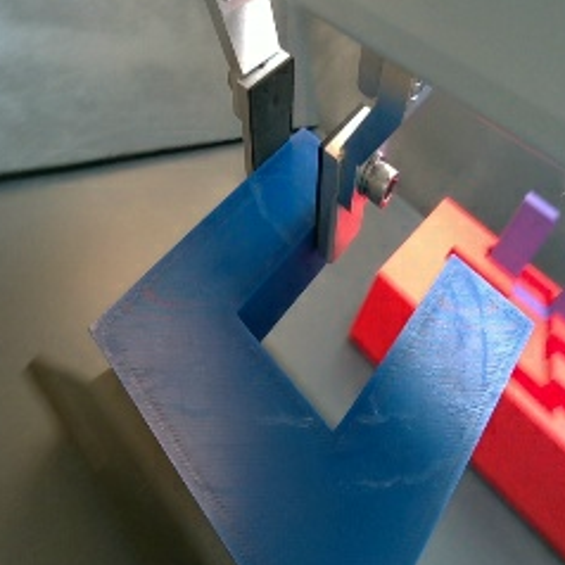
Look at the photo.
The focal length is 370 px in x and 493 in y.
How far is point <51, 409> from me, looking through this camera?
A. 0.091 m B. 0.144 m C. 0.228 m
B
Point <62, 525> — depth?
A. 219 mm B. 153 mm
B
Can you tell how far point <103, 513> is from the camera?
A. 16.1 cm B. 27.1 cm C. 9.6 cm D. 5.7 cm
A
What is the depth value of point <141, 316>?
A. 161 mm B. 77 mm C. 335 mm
A
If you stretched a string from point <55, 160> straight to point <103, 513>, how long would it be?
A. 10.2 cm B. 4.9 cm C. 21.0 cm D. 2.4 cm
C
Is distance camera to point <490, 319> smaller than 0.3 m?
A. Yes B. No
A
